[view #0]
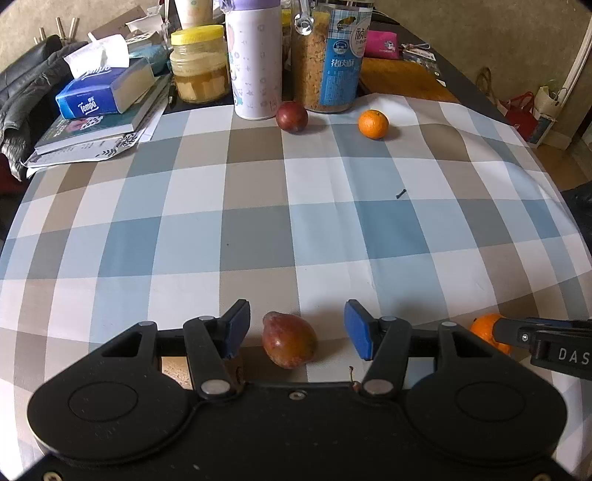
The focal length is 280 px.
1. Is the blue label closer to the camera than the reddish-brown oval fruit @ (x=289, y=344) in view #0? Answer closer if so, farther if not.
farther
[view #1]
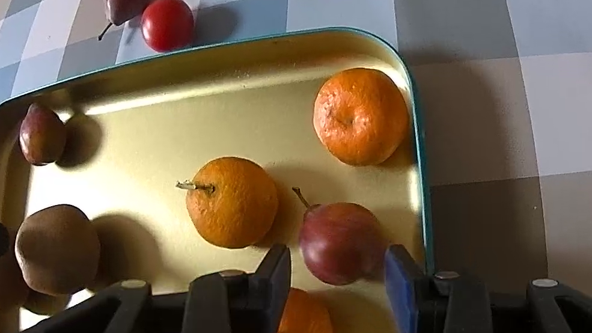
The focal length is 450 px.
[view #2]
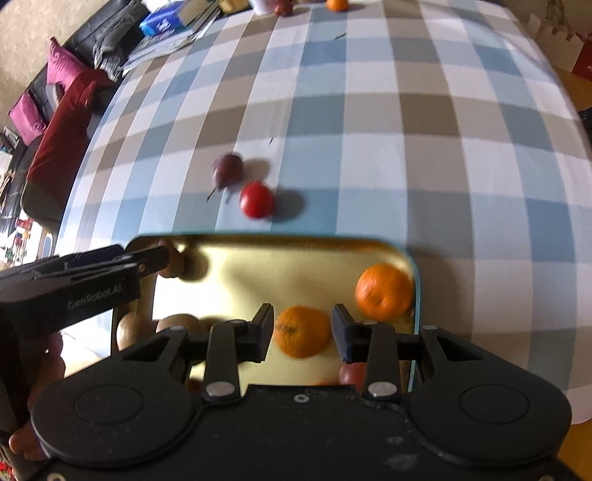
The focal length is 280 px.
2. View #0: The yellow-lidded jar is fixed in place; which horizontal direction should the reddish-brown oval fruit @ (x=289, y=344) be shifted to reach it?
left
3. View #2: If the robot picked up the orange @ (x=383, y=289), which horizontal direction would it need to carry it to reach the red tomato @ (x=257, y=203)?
left
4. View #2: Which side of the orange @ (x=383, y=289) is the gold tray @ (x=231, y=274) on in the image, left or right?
left
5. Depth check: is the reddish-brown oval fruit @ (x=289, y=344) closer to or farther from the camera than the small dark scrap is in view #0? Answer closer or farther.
closer
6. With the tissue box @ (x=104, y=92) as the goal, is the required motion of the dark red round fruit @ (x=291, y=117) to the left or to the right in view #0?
left
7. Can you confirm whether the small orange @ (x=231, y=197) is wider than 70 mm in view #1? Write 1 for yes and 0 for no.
0
